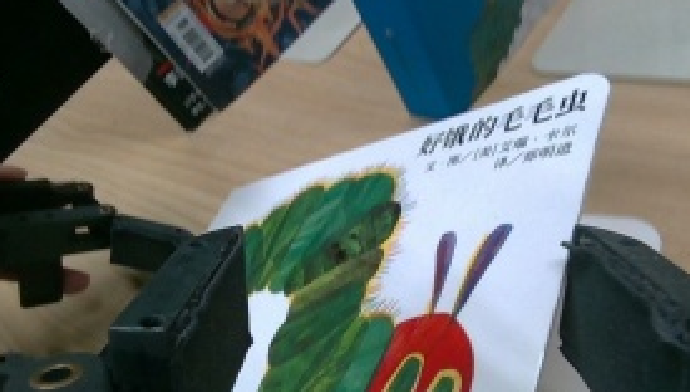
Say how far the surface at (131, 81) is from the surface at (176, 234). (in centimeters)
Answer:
26.8 cm
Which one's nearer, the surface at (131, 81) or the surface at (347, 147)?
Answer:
The surface at (347, 147)
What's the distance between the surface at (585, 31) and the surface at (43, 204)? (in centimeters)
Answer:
25.4 cm
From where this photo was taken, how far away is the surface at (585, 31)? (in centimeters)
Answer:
23.8 cm
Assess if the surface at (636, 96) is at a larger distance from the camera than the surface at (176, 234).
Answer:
Nope
